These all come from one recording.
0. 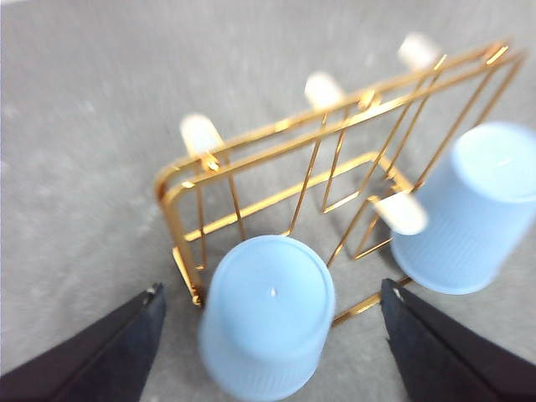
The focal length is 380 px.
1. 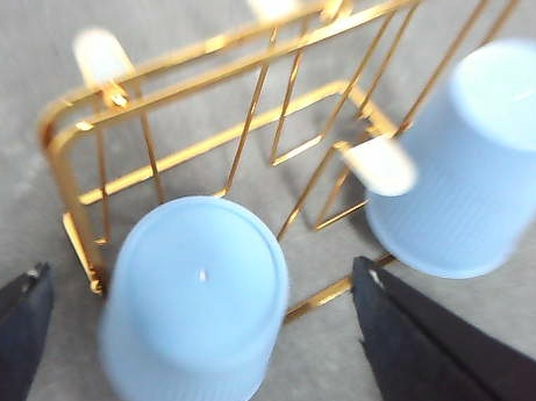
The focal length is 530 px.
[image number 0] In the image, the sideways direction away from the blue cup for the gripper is left.
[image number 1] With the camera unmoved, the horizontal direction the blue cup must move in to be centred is left.
